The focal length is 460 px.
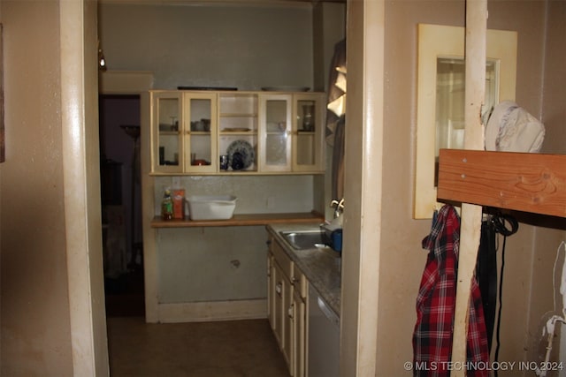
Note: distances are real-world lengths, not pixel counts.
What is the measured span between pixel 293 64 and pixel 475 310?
3.07 m

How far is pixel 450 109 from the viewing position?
58.2 inches

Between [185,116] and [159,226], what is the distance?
90 centimetres

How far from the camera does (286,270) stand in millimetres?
2914

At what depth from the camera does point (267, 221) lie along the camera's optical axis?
149 inches

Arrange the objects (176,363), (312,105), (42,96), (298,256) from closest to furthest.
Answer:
(42,96) < (298,256) < (176,363) < (312,105)

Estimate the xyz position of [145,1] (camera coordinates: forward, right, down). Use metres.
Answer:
(3.73, -1.12, -1.53)

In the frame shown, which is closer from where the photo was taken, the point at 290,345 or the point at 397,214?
the point at 397,214

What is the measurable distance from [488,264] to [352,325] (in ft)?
1.44

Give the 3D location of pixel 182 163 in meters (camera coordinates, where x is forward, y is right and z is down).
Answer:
(3.65, -0.80, -0.20)

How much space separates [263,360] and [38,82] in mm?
2575

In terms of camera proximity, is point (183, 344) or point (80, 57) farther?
point (183, 344)

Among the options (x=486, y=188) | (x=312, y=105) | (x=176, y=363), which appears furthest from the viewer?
(x=312, y=105)

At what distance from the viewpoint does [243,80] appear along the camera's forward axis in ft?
12.9

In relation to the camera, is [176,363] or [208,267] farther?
[208,267]

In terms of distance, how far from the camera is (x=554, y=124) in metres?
1.44

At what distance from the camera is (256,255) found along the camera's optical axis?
4094 mm

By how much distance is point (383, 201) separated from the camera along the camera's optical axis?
4.43ft

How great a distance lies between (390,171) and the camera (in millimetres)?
1349

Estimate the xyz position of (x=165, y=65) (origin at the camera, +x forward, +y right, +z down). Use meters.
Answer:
(3.83, -0.98, -1.03)

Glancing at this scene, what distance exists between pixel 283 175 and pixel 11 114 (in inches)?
117

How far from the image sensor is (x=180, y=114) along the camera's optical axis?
11.9 feet

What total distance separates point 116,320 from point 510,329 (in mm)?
3365
